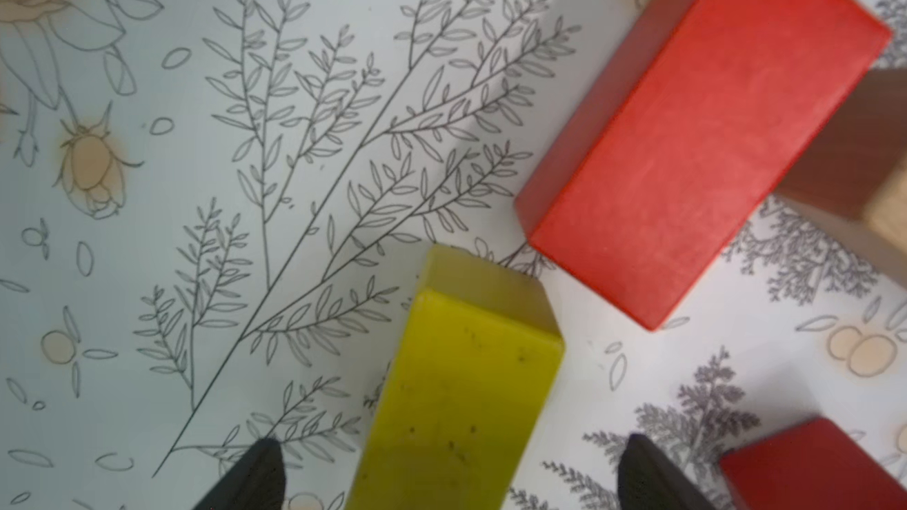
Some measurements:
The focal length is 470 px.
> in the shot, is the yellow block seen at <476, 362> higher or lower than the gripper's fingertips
The yellow block seen at <476, 362> is higher in the shot.
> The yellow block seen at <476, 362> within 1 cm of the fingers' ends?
no
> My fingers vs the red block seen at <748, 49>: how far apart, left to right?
5 cm right, more or less.
